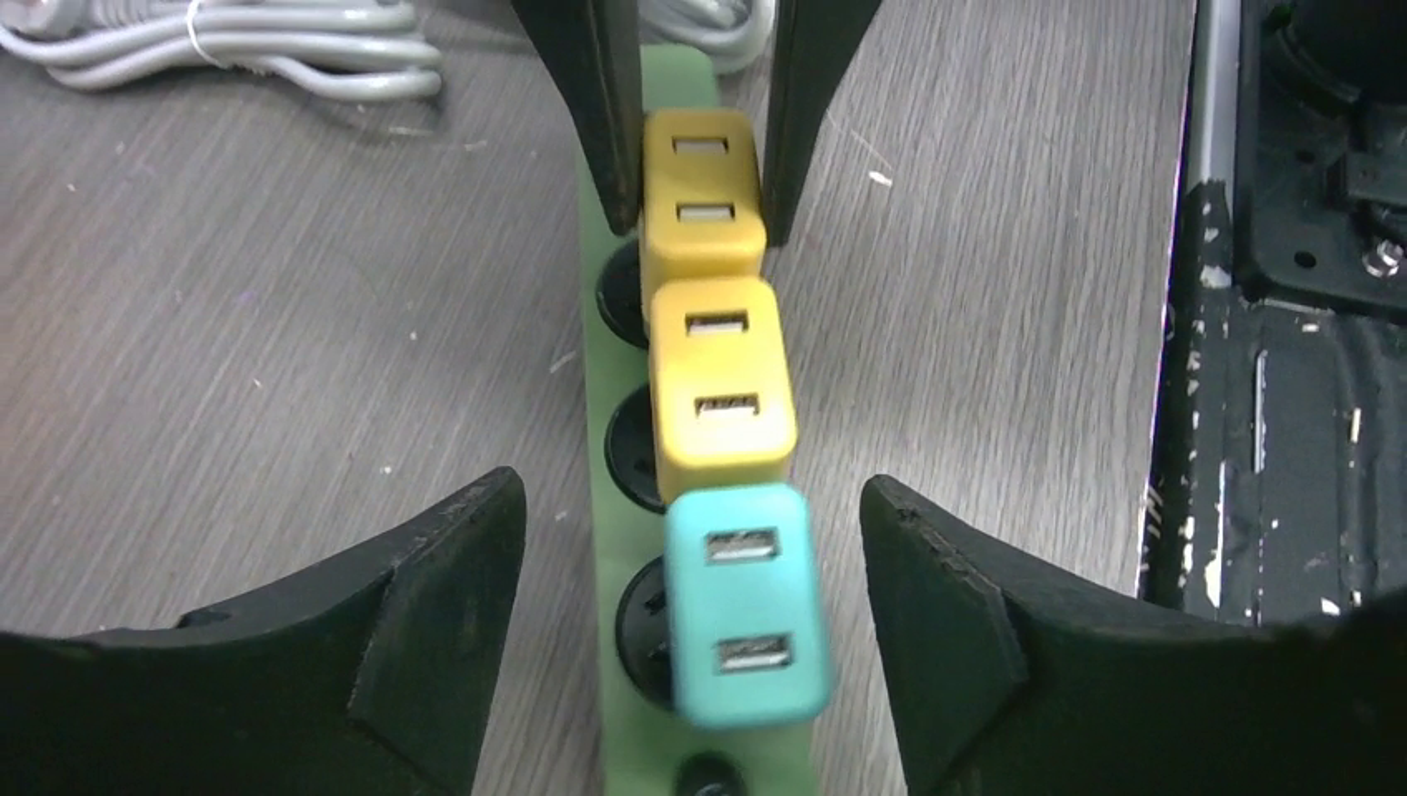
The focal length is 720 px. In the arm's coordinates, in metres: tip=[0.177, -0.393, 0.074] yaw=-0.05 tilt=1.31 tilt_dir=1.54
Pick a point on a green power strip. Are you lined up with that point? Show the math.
Green power strip: pixel (657, 750)
Going straight down, the gripper lands at: (691, 488)
Offset right in the picture ~ -0.008 m
Offset up in the picture ~ -0.050 m
Picture right, in the arm's axes = (cos(yaw), sin(yaw)) = (cos(-0.05), sin(-0.05)) = (0.999, -0.050)
Picture up, in the arm's axes = (-sin(yaw), cos(yaw)) = (0.050, 0.999)
Move = offset right * picture right + offset up * picture up = -0.008 * (0.999, -0.050) + (-0.050) * (0.050, 0.999) = (-0.010, -0.050) m
Goal = tip + move = (0.177, -0.393) + (-0.010, -0.050) = (0.167, -0.443) m
Length of the move = sqrt((-0.010)**2 + (-0.050)**2) = 0.051 m
Lined up (within 0.02 m)? 0.051 >= 0.02, so no
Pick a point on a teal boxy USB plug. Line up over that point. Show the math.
Teal boxy USB plug: pixel (749, 639)
Going straight down, the gripper lands at: (691, 488)
Offset right in the picture ~ 0.012 m
Offset up in the picture ~ -0.033 m
Picture right, in the arm's axes = (cos(yaw), sin(yaw)) = (cos(-0.05), sin(-0.05)) = (0.999, -0.050)
Picture up, in the arm's axes = (-sin(yaw), cos(yaw)) = (0.050, 0.999)
Move = offset right * picture right + offset up * picture up = 0.012 * (0.999, -0.050) + (-0.033) * (0.050, 0.999) = (0.010, -0.034) m
Goal = tip + move = (0.177, -0.393) + (0.010, -0.034) = (0.187, -0.427) m
Length of the move = sqrt(0.010**2 + (-0.034)**2) = 0.035 m
Already lined up (within 0.02 m)? 0.035 >= 0.02, so no
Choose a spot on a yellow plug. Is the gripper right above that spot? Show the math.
Yellow plug: pixel (720, 382)
Going straight down, the gripper lands at: (691, 488)
Offset right in the picture ~ 0.007 m
Offset up in the picture ~ 0.012 m
Picture right, in the arm's axes = (cos(yaw), sin(yaw)) = (cos(-0.05), sin(-0.05)) = (0.999, -0.050)
Picture up, in the arm's axes = (-sin(yaw), cos(yaw)) = (0.050, 0.999)
Move = offset right * picture right + offset up * picture up = 0.007 * (0.999, -0.050) + 0.012 * (0.050, 0.999) = (0.008, 0.012) m
Goal = tip + move = (0.177, -0.393) + (0.008, 0.012) = (0.185, -0.381) m
Length of the move = sqrt(0.008**2 + 0.012**2) = 0.014 m
Lined up (within 0.02 m)? 0.014 < 0.02, so yes
